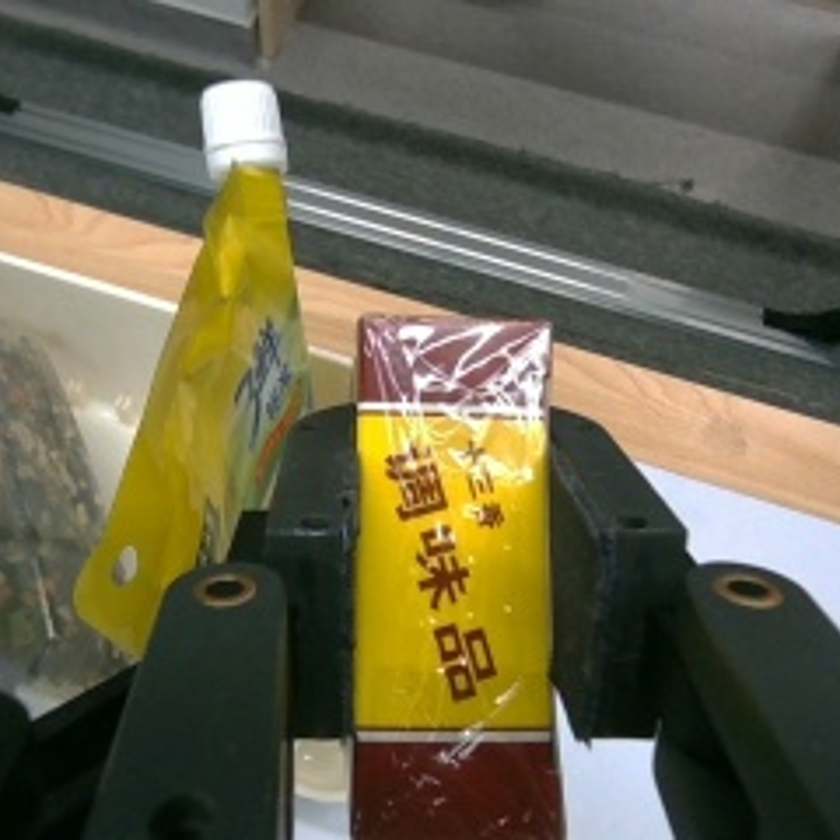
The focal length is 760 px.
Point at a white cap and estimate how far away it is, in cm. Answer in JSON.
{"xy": [236, 113], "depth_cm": 18.3}
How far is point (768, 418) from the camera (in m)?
0.42
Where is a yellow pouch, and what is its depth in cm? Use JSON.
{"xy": [229, 397], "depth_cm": 16.7}
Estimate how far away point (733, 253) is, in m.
1.29
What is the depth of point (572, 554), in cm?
8.3
